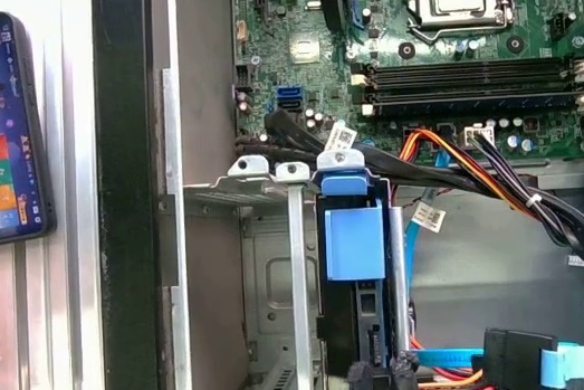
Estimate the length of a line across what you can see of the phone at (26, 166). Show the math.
Actual span ≈ 14.4 cm
Opposite edges: (26, 45), (26, 238)
Span in the image = 238 - 45 = 193 px
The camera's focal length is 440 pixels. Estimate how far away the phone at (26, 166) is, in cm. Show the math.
Depth = focal length × actual span / span in the image = 440 × 14.4 / 193 = 32.8 cm
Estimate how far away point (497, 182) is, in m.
0.245
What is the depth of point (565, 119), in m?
0.301
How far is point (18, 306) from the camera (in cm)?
32.5
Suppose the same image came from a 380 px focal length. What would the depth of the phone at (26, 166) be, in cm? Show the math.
Depth = focal length × actual span / span in the image = 380 × 14.4 / 193 = 28.4 cm
